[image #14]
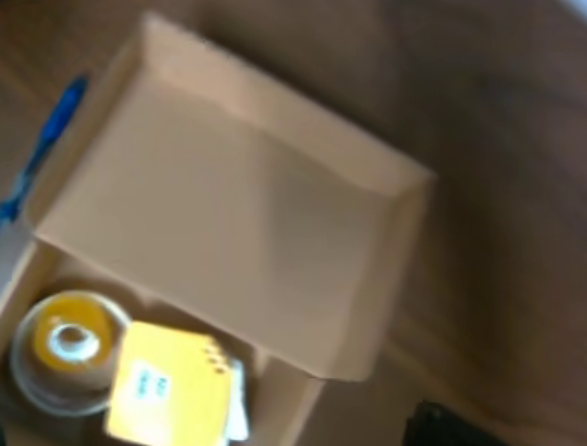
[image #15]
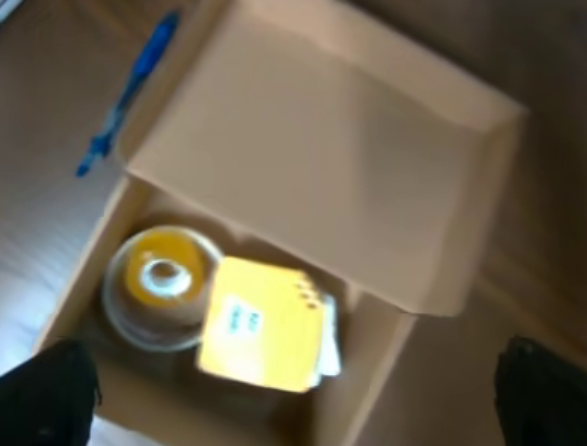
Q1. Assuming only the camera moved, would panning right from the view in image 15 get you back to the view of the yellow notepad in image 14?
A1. yes

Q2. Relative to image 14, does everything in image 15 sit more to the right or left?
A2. right

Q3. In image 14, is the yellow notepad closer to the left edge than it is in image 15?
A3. yes

